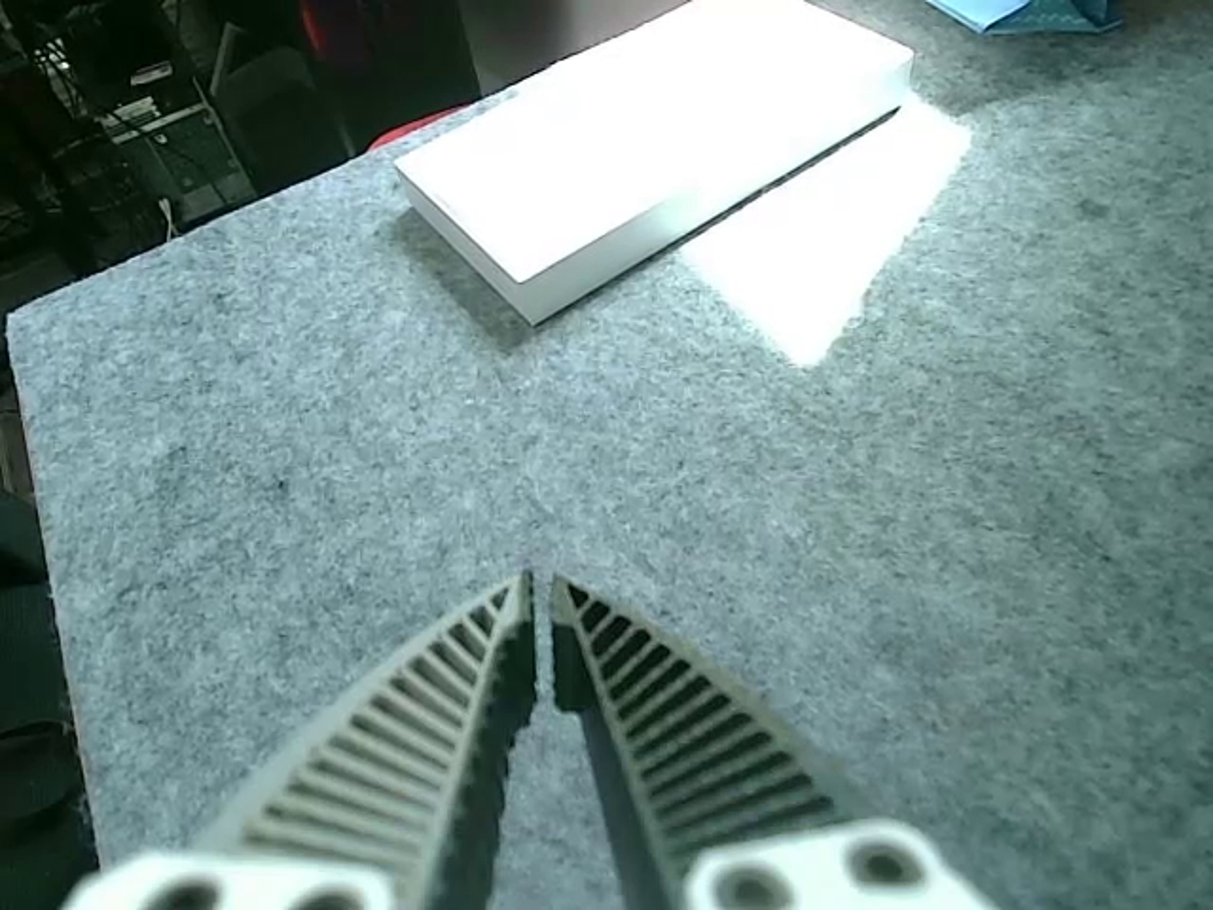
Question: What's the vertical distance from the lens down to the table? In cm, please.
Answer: 21.4 cm

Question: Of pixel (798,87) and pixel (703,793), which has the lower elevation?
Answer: Pixel (798,87)

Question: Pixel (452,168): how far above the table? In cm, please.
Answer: 2.2 cm

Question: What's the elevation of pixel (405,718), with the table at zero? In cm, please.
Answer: 12.1 cm

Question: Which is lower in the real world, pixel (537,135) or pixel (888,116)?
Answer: Pixel (888,116)

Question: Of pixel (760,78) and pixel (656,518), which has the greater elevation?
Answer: Pixel (760,78)

